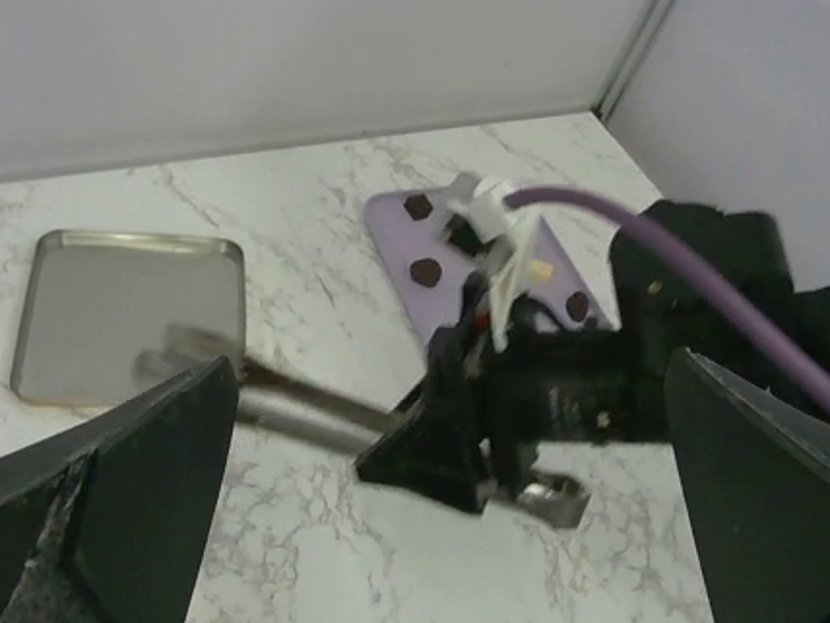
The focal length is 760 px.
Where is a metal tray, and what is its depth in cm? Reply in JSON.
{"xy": [105, 294], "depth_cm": 68.9}
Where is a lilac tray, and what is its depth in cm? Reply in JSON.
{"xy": [402, 237], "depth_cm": 84.2}
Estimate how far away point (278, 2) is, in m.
0.751
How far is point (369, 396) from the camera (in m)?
0.703
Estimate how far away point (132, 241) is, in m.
0.733
